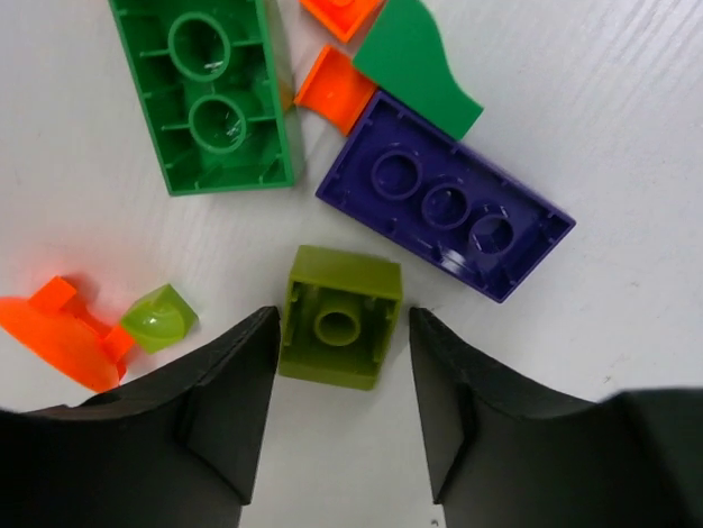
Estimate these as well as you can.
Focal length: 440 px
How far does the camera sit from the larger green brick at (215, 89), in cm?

Approximately 10.0 centimetres

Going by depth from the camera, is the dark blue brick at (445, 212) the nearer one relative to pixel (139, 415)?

No

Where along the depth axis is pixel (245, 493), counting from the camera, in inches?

Approximately 4.2 inches

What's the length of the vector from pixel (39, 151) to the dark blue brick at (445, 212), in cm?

Approximately 12.0 centimetres

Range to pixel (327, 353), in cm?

Approximately 14.3 centimetres

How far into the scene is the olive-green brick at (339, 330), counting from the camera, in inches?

Approximately 5.4 inches

